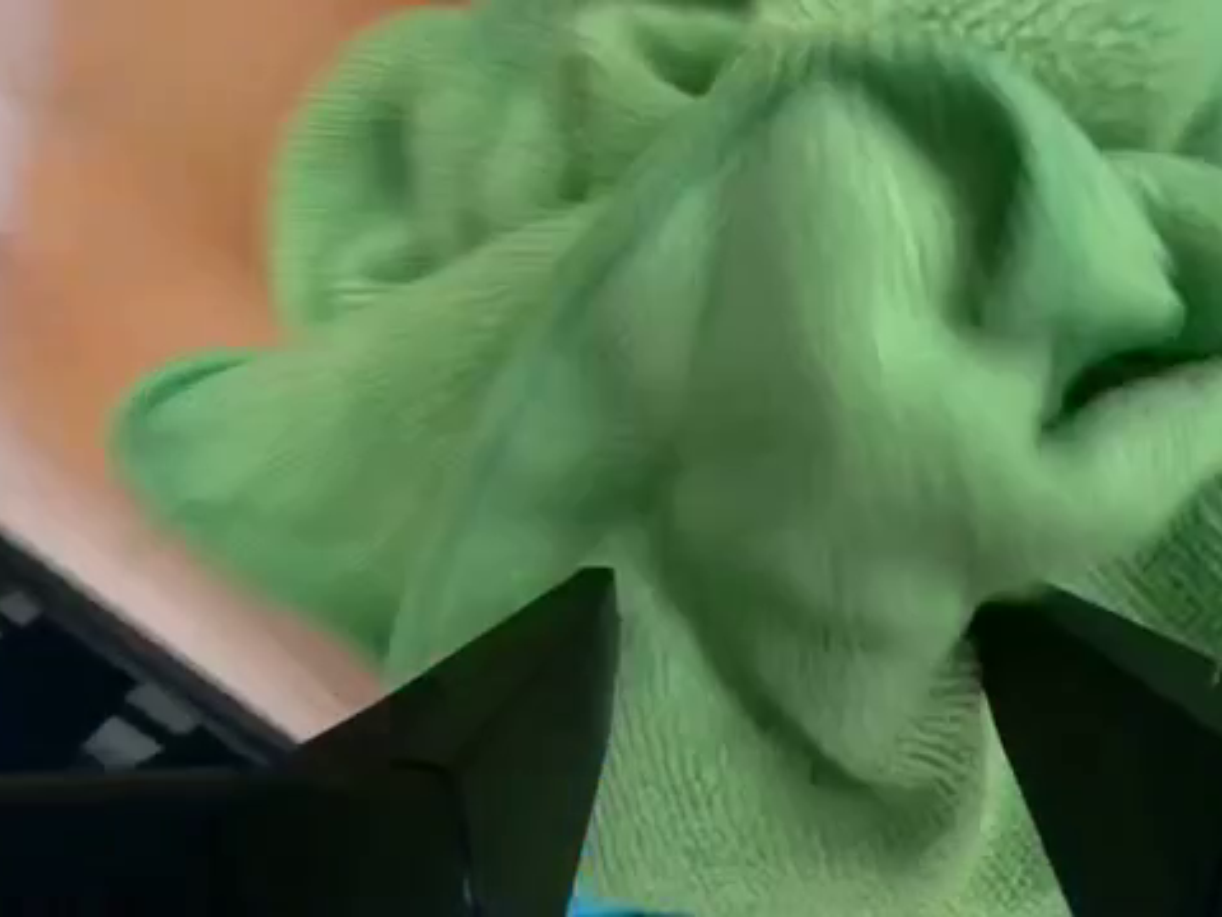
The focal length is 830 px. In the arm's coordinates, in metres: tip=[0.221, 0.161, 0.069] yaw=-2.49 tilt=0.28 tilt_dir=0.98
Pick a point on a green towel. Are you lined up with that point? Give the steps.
Green towel: at (780, 587)
Spot straight below the gripper: (805, 604)
Gap right in the picture ≈ -0.002 m
Gap up in the picture ≈ 0.008 m
Picture right, in the arm's axes = (cos(yaw), sin(yaw)) = (cos(-2.49), sin(-2.49)) = (-0.795, -0.606)
Picture up, in the arm's axes = (-sin(yaw), cos(yaw)) = (0.606, -0.795)
Move = gap right × picture right + gap up × picture up = -0.002 × (-0.795, -0.606) + 0.008 × (0.606, -0.795) = (0.006, -0.005) m
Target = tip + move = (0.221, 0.161) + (0.006, -0.005) = (0.227, 0.156) m
Length of the move = √(0.006² + (-0.005)²) = 0.008 m
Lined up (within 0.02 m)? 0.008 < 0.02, so yes
